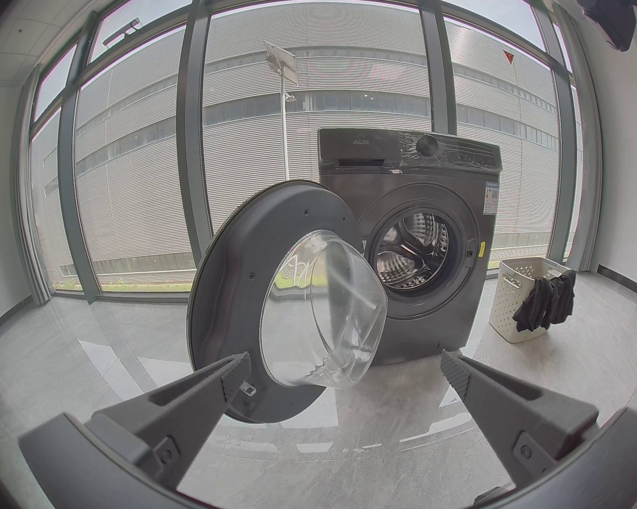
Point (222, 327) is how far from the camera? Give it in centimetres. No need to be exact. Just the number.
21
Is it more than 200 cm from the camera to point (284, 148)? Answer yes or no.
no
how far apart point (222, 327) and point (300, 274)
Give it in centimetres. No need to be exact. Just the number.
13
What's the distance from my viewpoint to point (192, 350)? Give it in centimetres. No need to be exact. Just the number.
21
